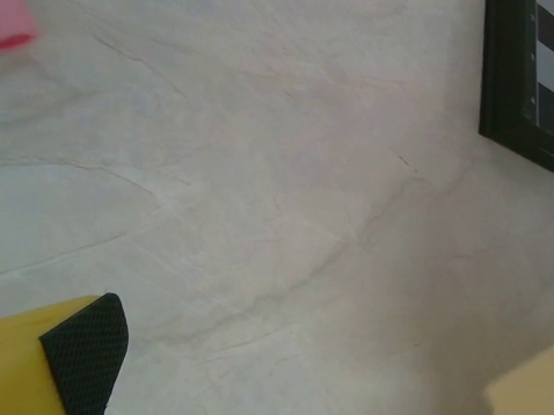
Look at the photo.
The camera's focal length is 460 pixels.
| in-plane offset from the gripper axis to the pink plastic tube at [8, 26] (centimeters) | left by 13.8 / up by 3.6 |
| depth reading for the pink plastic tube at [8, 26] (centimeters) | 18.5 |
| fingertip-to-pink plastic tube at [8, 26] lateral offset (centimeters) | left by 13.8 |
